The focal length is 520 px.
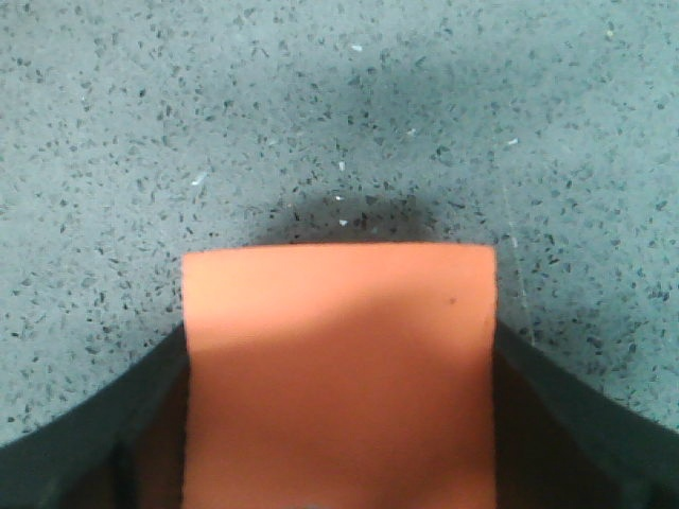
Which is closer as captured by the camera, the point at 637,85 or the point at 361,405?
the point at 361,405

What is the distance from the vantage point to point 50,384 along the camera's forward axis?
0.15 m

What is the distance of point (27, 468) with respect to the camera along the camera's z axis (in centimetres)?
6.4

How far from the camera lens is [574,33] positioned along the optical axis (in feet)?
0.57

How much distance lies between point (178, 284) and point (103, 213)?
32mm

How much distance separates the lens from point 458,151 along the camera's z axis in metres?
0.17

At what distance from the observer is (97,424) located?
0.242ft

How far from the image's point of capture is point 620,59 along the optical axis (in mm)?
173

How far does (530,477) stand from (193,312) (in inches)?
2.52

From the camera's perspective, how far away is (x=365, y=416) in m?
0.10

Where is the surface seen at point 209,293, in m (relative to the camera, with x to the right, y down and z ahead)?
(-0.024, 0.012, 0.097)

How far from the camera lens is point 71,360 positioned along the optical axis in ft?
0.50

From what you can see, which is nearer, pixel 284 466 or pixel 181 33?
pixel 284 466

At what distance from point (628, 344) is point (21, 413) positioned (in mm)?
180

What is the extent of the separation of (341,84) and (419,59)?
27mm

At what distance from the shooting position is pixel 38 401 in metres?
0.15

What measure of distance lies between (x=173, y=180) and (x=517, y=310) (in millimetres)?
113

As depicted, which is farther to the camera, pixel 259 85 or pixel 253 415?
pixel 259 85

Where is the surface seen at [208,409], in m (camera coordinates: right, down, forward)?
(-0.024, 0.033, 0.096)

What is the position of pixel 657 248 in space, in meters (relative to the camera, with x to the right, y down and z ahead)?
(0.100, 0.006, 0.165)

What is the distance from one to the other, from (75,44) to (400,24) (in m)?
0.10
